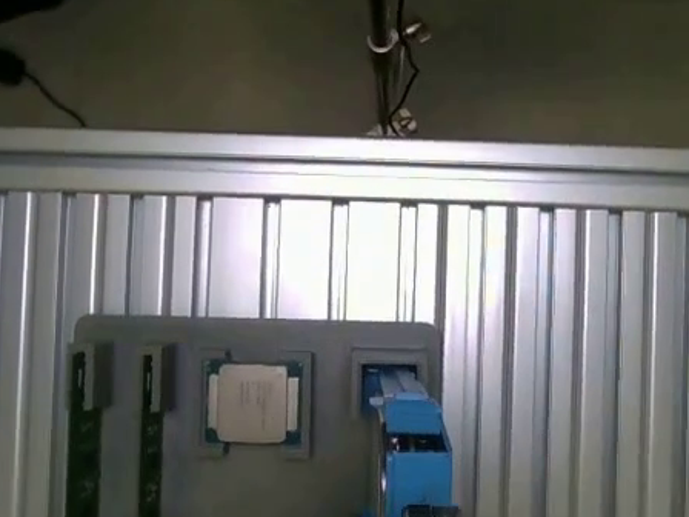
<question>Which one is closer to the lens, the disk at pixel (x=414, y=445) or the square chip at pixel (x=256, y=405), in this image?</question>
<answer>The closer one is the disk.</answer>
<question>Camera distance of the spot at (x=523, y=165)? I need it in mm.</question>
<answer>That's 347 millimeters.</answer>
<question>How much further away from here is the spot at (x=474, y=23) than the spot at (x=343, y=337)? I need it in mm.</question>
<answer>Roughly 860 millimeters.</answer>
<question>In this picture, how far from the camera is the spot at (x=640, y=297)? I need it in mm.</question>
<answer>336 millimeters, roughly.</answer>
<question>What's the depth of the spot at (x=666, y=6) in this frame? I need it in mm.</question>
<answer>Around 1186 millimeters.</answer>
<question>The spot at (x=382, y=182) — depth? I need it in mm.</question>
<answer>About 351 millimeters from the camera.</answer>
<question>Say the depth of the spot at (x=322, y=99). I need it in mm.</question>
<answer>1210 millimeters, roughly.</answer>
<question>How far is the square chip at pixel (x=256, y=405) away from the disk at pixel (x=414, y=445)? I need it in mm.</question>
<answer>My estimate is 155 millimeters.</answer>
